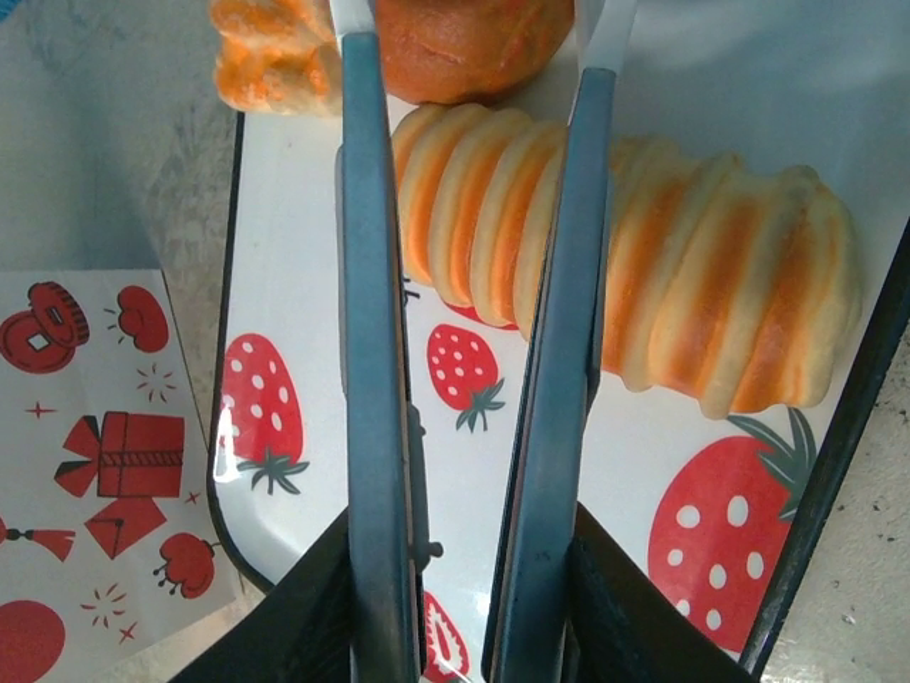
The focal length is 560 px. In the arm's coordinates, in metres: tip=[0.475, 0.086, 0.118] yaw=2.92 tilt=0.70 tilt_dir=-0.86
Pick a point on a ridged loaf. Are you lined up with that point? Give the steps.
Ridged loaf: pixel (720, 315)
Going straight down, the gripper lands at: (463, 528)
Error right in the picture ~ 0.028 m
Error up in the picture ~ 0.034 m
Picture right, in the arm's axes = (cos(yaw), sin(yaw)) = (cos(2.92), sin(2.92)) = (-0.976, 0.220)
Picture up, in the arm's axes = (-sin(yaw), cos(yaw)) = (-0.220, -0.976)
Move = error right * picture right + error up * picture up = 0.028 * (-0.976, 0.220) + 0.034 * (-0.220, -0.976) = (-0.035, -0.027) m
New position = tip + move = (0.475, 0.086) + (-0.035, -0.027) = (0.440, 0.059) m
Length of the move = sqrt((-0.035)**2 + (-0.027)**2) = 0.044 m
Lined up (within 0.02 m)? 0.044 >= 0.02, so no
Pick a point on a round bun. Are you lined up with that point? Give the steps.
Round bun: pixel (462, 41)
Going straight down, the gripper lands at: (463, 528)
Error right in the picture ~ -0.043 m
Error up in the picture ~ 0.113 m
Picture right, in the arm's axes = (cos(yaw), sin(yaw)) = (cos(2.92), sin(2.92)) = (-0.976, 0.220)
Picture up, in the arm's axes = (-sin(yaw), cos(yaw)) = (-0.220, -0.976)
Move = error right * picture right + error up * picture up = -0.043 * (-0.976, 0.220) + 0.113 * (-0.220, -0.976) = (0.017, -0.120) m
New position = tip + move = (0.475, 0.086) + (0.017, -0.120) = (0.492, -0.034) m
Length of the move = sqrt(0.017**2 + (-0.120)**2) = 0.121 m
Lined up (within 0.02 m)? 0.121 >= 0.02, so no
